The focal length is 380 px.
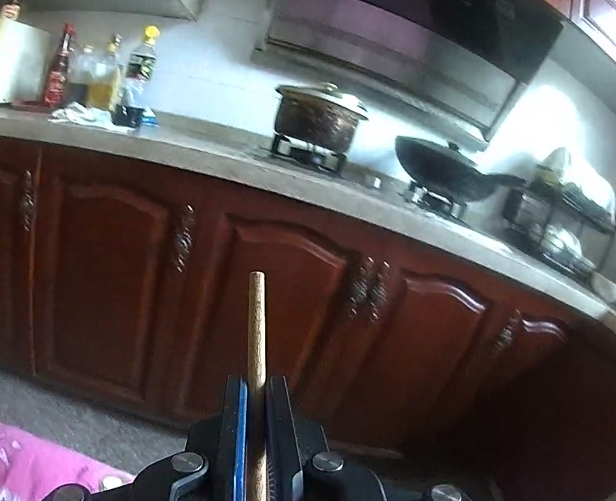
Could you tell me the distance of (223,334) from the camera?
34.09 inches

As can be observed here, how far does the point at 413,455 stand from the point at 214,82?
1378mm

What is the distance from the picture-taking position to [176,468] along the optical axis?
2.70 inches

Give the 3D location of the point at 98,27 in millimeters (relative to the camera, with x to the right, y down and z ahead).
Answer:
(-713, -849, 1075)

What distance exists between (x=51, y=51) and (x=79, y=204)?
2.690 feet

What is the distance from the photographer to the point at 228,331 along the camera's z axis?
34.09 inches

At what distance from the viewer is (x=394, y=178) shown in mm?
1340

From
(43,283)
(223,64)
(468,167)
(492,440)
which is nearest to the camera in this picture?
(43,283)

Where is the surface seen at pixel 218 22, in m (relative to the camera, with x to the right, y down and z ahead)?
(-0.273, -0.803, 1.136)

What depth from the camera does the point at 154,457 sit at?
0.88 meters

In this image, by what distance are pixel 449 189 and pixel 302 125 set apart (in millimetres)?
427

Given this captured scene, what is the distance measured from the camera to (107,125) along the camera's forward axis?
75.6cm

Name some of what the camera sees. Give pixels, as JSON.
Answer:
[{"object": "wooden chopstick", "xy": [256, 327]}]

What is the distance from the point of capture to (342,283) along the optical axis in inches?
33.42

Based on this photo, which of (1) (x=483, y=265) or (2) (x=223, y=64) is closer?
(1) (x=483, y=265)

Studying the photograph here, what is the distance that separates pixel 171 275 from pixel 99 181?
0.882 ft

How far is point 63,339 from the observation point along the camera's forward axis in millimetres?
839

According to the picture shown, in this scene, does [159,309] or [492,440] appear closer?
[159,309]
